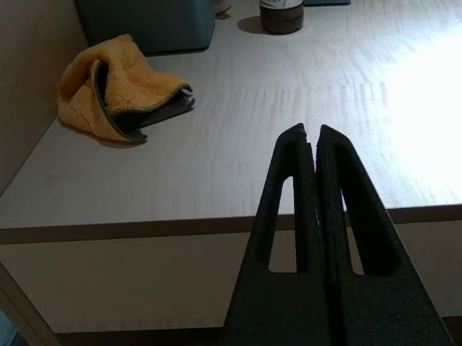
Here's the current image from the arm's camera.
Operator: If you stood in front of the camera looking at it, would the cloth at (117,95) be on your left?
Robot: no
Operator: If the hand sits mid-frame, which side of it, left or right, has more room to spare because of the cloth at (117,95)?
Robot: right
